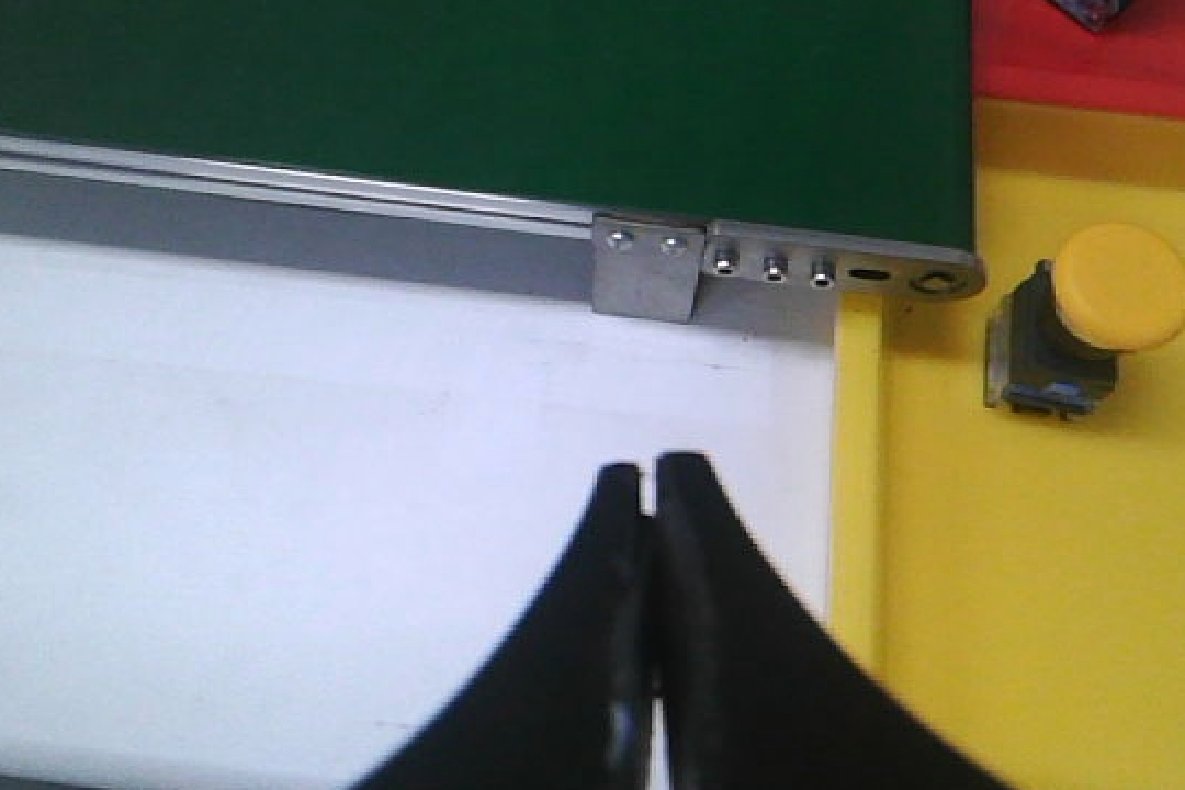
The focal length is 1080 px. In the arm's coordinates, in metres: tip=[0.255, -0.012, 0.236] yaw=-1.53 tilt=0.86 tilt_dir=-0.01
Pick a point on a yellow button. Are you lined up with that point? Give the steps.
Yellow button: pixel (1122, 284)
Where the gripper would land, going straight down: (634, 730)
Offset right in the picture ≈ 0.133 m
Offset up in the picture ≈ 0.104 m
Picture right, in the arm's axes = (cos(yaw), sin(yaw)) = (cos(-1.53), sin(-1.53)) = (0.041, -0.999)
Picture up, in the arm's axes = (-sin(yaw), cos(yaw)) = (0.999, 0.041)
Move = offset right × picture right + offset up × picture up = 0.133 × (0.041, -0.999) + 0.104 × (0.999, 0.041) = (0.109, -0.129) m
New position = tip + move = (0.255, -0.012) + (0.109, -0.129) = (0.364, -0.141) m
Length of the move = √(0.109² + (-0.129)²) = 0.169 m
Lined up (within 0.02 m)? 0.169 ≥ 0.02, so no
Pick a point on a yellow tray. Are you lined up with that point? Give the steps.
Yellow tray: pixel (1107, 597)
Where the gripper would land, going straight down: (634, 730)
Offset right in the picture ≈ 0.145 m
Offset up in the picture ≈ 0.035 m
Picture right, in the arm's axes = (cos(yaw), sin(yaw)) = (cos(-1.53), sin(-1.53)) = (0.041, -0.999)
Picture up, in the arm's axes = (-sin(yaw), cos(yaw)) = (0.999, 0.041)
Move = offset right × picture right + offset up × picture up = 0.145 × (0.041, -0.999) + 0.035 × (0.999, 0.041) = (0.041, -0.143) m
New position = tip + move = (0.255, -0.012) + (0.041, -0.143) = (0.296, -0.155) m
Length of the move = √(0.041² + (-0.143)²) = 0.149 m
Lined up (within 0.02 m)? 0.149 ≥ 0.02, so no
